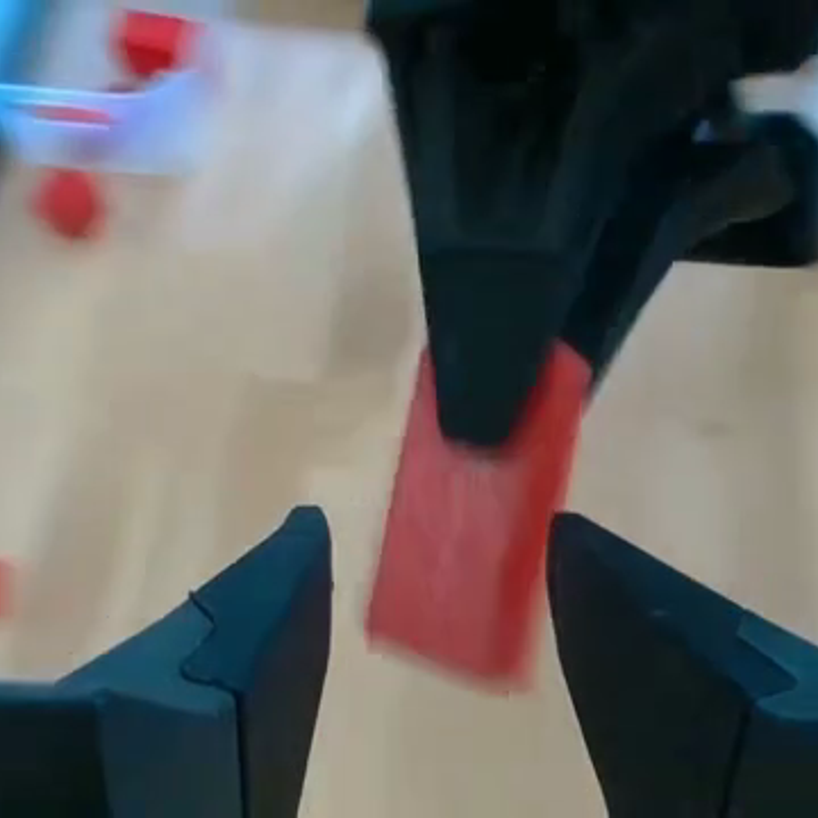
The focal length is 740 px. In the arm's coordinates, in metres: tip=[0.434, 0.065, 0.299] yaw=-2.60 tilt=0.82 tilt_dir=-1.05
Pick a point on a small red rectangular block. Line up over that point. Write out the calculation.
Small red rectangular block: pixel (478, 498)
Going straight down, the gripper lands at: (385, 718)
Gap right in the image ≈ 0.009 m
Gap up in the image ≈ 0.015 m
Image right, in the arm's axes = (cos(yaw), sin(yaw)) = (cos(-2.60), sin(-2.60)) = (-0.857, -0.516)
Image up, in the arm's axes = (-sin(yaw), cos(yaw)) = (0.516, -0.857)
Move = gap right × image right + gap up × image up = 0.009 × (-0.857, -0.516) + 0.015 × (0.516, -0.857) = (0.000, -0.017) m
Goal = tip + move = (0.434, 0.065) + (0.000, -0.017) = (0.434, 0.048) m
Length of the move = √(0.000² + (-0.017)²) = 0.017 m
Already lined up (within 0.02 m)? 0.017 < 0.02, so yes
